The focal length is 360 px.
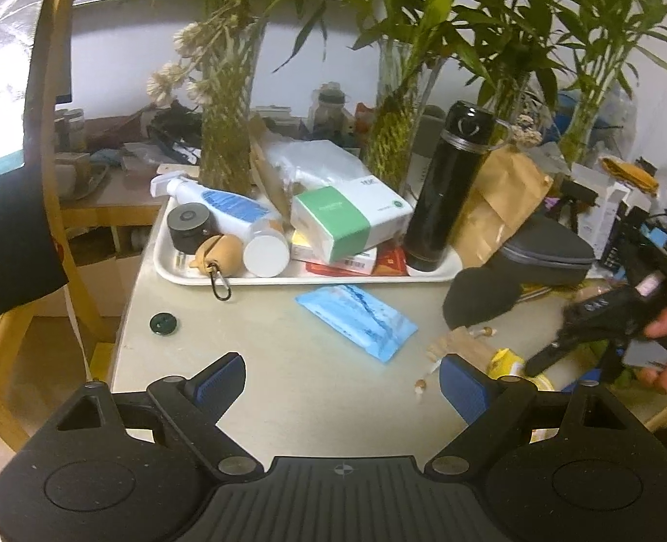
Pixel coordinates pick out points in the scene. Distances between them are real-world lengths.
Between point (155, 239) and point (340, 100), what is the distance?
0.58 metres

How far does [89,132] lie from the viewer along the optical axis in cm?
78.7

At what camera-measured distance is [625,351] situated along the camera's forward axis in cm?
25.3

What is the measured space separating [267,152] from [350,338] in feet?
1.04

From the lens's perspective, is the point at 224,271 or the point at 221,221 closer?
the point at 224,271

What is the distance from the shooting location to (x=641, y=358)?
0.794 feet

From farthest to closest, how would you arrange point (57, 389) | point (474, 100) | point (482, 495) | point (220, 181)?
point (474, 100) > point (57, 389) > point (220, 181) > point (482, 495)

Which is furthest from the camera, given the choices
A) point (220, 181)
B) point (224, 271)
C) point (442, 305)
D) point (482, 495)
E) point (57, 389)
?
point (57, 389)

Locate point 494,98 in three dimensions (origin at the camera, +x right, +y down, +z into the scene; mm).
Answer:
(295, -320, 562)

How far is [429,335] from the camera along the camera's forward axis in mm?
416

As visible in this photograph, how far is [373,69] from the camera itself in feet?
3.00

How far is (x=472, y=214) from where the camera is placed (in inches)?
20.81

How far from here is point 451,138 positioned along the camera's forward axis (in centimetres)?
40.1

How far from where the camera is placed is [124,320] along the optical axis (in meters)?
0.35

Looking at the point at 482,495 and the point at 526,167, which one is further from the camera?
the point at 526,167

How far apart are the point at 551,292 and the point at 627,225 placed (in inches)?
10.42

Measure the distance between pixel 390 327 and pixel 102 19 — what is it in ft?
3.55

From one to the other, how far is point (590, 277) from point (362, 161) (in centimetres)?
50.0

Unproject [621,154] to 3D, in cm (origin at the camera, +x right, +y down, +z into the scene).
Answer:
(113.0, -46.7, 102.3)

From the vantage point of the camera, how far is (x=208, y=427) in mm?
72

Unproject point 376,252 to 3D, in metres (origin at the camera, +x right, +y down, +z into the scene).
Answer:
(0.056, -0.025, 0.468)

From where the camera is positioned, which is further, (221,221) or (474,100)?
(474,100)

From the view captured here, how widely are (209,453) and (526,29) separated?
0.54 metres
